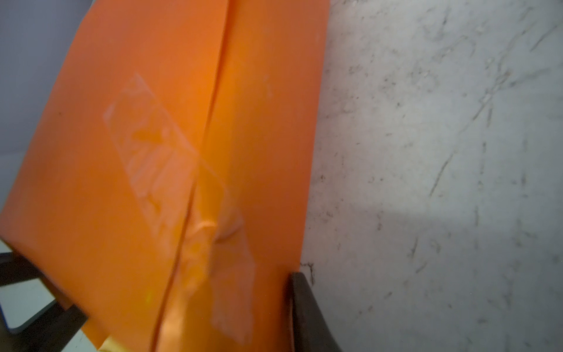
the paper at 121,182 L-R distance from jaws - Left by 2.3 inches
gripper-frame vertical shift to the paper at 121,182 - Up by 2.0 inches
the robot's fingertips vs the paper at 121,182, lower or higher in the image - Lower
